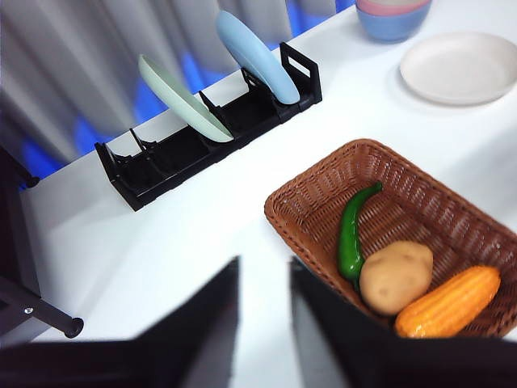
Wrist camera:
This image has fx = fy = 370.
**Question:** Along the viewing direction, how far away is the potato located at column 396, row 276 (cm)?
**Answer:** The depth is 39.2 centimetres.

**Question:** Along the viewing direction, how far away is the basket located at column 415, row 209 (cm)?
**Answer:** The depth is 49.0 centimetres.

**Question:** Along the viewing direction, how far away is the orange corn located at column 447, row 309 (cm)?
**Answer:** The depth is 36.8 centimetres.

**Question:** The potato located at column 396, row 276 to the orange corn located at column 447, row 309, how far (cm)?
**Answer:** Somewhere around 5.6 centimetres.

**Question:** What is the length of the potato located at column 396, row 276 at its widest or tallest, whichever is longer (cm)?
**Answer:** About 9.5 centimetres.

